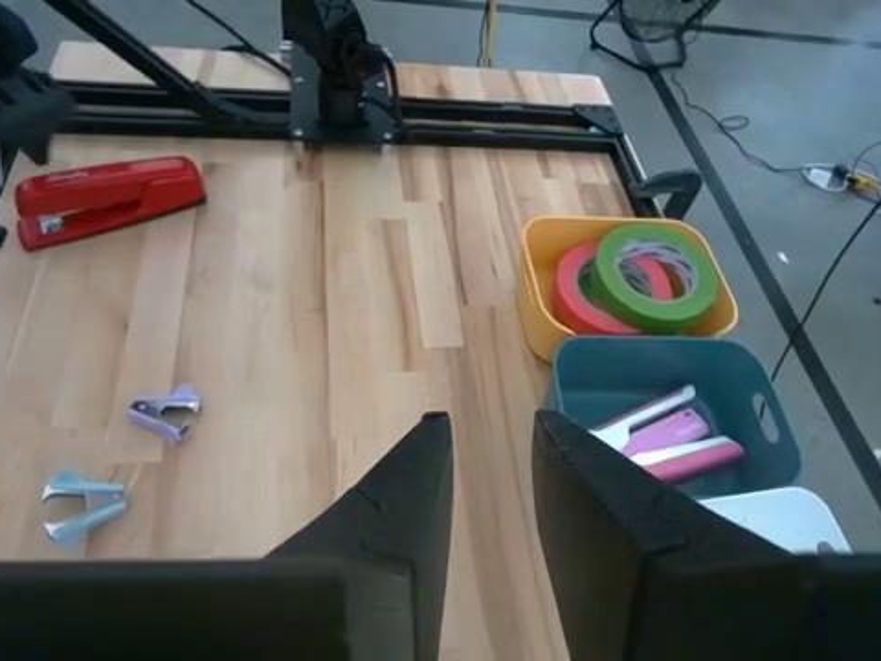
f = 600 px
### In standard image coordinates, where y grows downward, which of the red stapler or the green tape roll has the larger y value?
the green tape roll

### Would it be false to say the red stapler is to the left of the green tape roll from the camera's view?
no

### Viewed from the camera, which direction does the green tape roll move if it trades places with the red stapler: left or right?
left

### Treating the picture as a map oriented with south at the top, which is further south: the red stapler or the purple staple remover?
the red stapler

### Pushed sideways the short way to the frame's border, which border does the blue bin @ <615, 373> hit, left or right?
right

### Which side border of the image, left or right, has less space between it and the purple staple remover?
left

